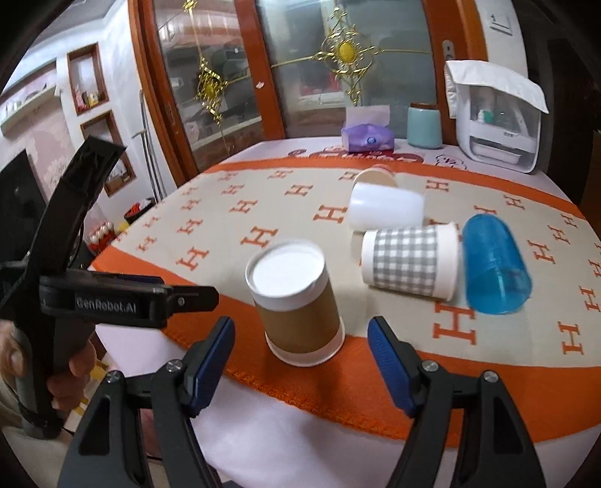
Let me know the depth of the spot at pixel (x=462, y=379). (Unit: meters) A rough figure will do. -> 0.07 meters
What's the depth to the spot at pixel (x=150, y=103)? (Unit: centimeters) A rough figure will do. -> 90 centimeters
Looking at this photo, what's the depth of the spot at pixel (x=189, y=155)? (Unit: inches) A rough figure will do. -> 46 inches
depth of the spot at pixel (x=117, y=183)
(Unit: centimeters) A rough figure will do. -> 120 centimeters
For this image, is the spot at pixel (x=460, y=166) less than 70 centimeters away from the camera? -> Yes
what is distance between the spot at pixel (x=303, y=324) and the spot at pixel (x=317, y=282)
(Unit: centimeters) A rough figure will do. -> 3 centimeters
